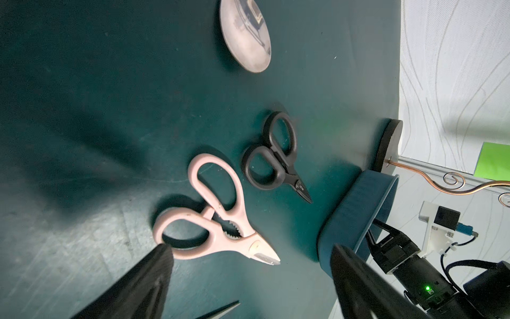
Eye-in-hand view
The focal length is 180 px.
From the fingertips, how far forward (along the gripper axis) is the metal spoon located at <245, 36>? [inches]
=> Around 2.8 inches.
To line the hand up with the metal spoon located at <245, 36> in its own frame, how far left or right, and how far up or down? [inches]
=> Left by 0.2 inches, up by 3.9 inches.
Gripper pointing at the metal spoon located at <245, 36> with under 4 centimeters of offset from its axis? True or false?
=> False.
